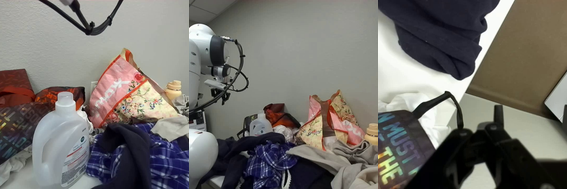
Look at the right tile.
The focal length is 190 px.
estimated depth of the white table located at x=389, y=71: 48.7cm
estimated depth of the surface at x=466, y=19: 38.0cm
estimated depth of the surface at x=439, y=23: 40.0cm
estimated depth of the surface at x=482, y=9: 37.3cm
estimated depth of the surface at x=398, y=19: 35.8cm
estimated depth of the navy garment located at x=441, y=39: 40.0cm
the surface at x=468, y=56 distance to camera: 43.6cm
